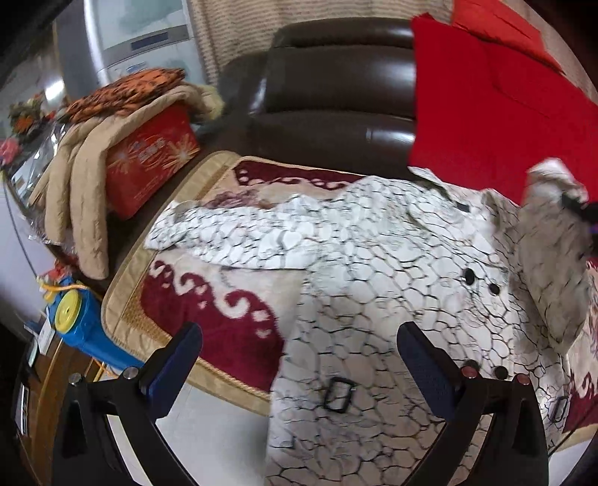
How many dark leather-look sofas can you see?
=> One
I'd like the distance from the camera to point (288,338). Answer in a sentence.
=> Looking through the camera, point (288,338) is about 253mm away.
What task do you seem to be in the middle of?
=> Folding or laying out a coat
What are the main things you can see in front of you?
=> A patterned white coat, dark sofa, red cloth, red box, patterned mat, blue and yellow container
